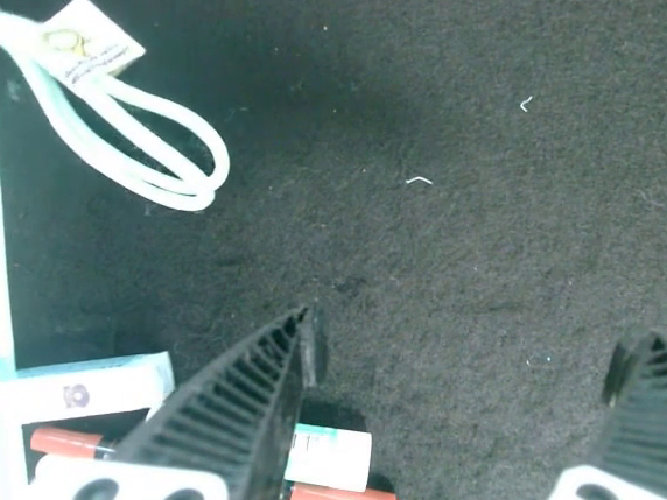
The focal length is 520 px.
Depth estimate for the surface at 327,430, please. -> The camera is 7.7 inches from the surface at 327,430.
The surface at 188,191 is how far from the camera? -> 7.9 inches, roughly.
Find the depth of the surface at 461,493. -> I'd estimate 8.1 inches.
Let me check the distance from the surface at 453,393 to the surface at 268,42. -> It's about 5.9 inches.
